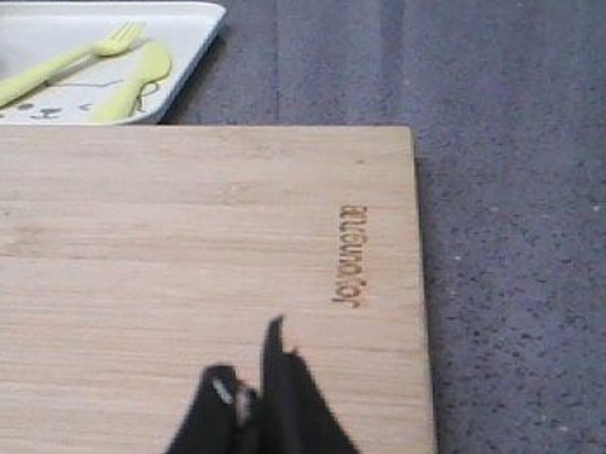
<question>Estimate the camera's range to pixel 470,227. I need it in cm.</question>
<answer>34.6</answer>
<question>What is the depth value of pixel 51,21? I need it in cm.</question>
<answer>64.8</answer>
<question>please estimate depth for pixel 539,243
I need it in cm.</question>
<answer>33.4</answer>
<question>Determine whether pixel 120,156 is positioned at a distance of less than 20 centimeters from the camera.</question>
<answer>No</answer>
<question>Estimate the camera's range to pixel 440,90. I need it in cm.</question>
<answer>49.8</answer>
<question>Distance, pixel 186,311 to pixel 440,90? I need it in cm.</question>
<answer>28.1</answer>
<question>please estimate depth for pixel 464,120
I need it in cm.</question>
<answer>45.4</answer>
